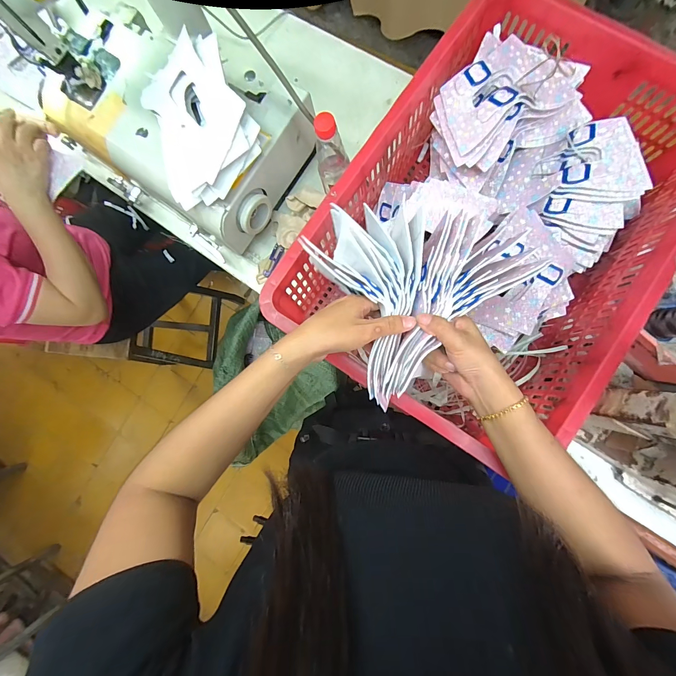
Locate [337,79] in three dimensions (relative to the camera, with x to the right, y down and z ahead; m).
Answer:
(0.000, -0.534, 0.653)

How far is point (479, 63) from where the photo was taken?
460mm

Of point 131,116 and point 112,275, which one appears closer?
point 131,116

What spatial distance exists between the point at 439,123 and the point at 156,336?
135.3cm

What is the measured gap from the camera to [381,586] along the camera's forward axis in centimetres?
19.1

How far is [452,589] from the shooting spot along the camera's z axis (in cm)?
19.1

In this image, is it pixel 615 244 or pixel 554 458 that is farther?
pixel 615 244

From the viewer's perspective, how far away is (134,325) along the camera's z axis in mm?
842

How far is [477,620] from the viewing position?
0.177 m

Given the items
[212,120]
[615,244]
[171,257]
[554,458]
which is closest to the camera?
[554,458]

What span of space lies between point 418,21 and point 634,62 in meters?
1.267

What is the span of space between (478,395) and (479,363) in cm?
4.2

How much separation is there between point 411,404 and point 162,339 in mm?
1344

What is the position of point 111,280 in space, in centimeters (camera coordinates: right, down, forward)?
(-53.9, -13.7, 75.1)

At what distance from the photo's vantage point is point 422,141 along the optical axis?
23.34 inches

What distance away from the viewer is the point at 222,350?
99.7 cm

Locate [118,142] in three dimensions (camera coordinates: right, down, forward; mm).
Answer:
(-387, -345, 557)

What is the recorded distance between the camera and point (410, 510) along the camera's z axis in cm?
23.9

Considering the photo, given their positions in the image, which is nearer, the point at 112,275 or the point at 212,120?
the point at 212,120

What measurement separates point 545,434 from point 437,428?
111mm

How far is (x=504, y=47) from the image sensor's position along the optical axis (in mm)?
474

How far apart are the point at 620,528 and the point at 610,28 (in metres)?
0.623

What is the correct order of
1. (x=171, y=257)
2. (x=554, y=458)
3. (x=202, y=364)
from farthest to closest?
1. (x=202, y=364)
2. (x=171, y=257)
3. (x=554, y=458)
